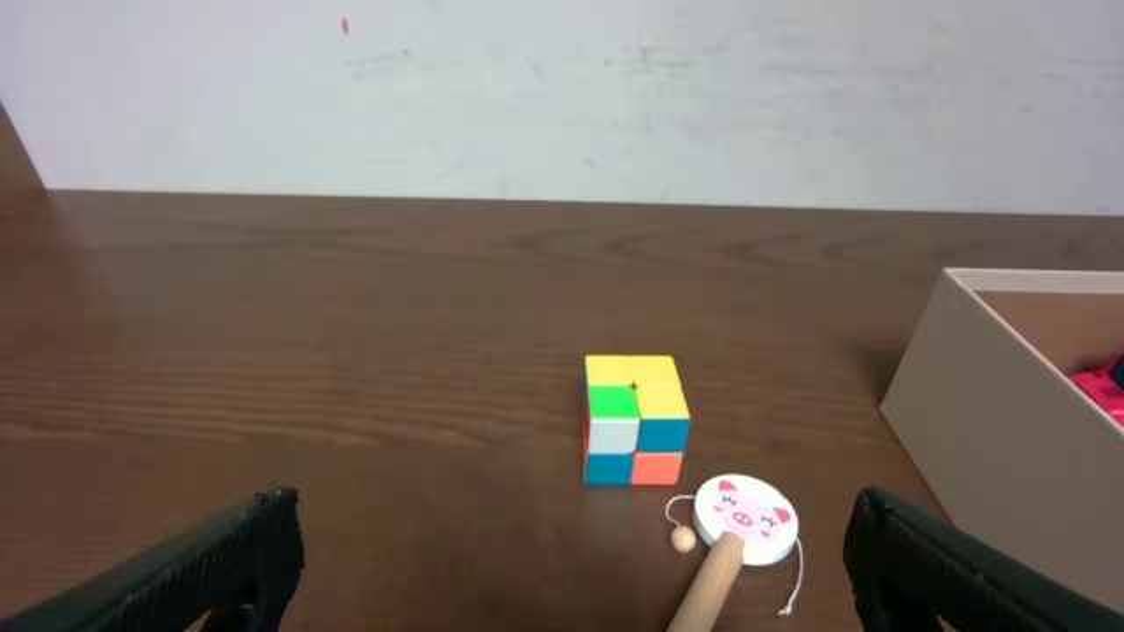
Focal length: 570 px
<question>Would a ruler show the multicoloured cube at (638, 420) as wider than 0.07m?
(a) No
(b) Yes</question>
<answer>a</answer>
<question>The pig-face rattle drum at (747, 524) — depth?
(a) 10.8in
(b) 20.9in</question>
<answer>a</answer>
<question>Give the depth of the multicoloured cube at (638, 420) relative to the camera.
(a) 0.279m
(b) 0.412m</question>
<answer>a</answer>
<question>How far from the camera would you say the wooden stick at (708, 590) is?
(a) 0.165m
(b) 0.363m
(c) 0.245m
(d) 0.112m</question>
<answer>c</answer>
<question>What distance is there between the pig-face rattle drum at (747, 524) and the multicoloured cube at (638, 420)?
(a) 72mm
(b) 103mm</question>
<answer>a</answer>
